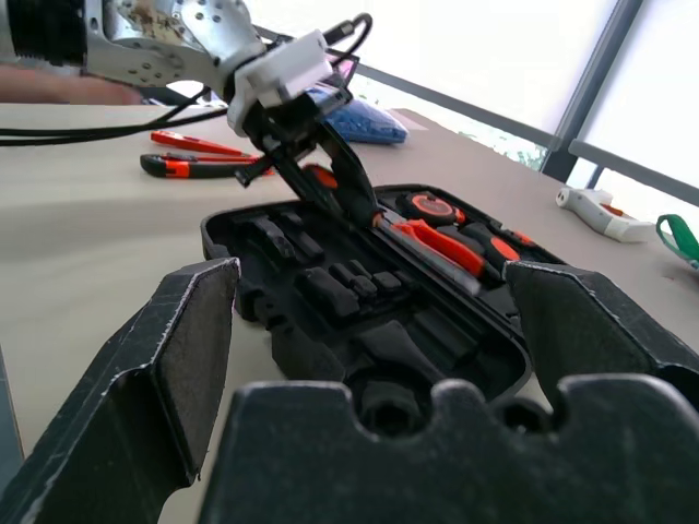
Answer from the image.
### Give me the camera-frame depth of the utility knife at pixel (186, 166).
445 millimeters

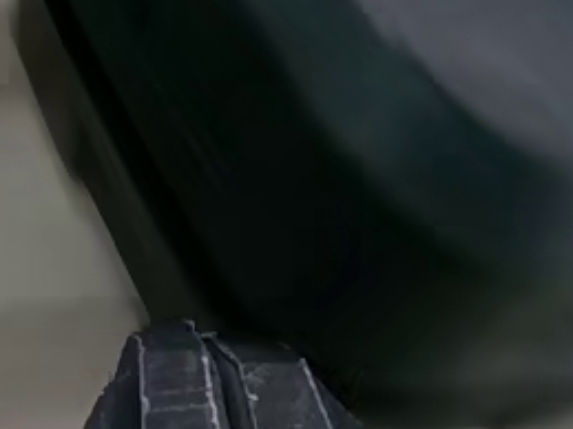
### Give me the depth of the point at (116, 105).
136 millimeters

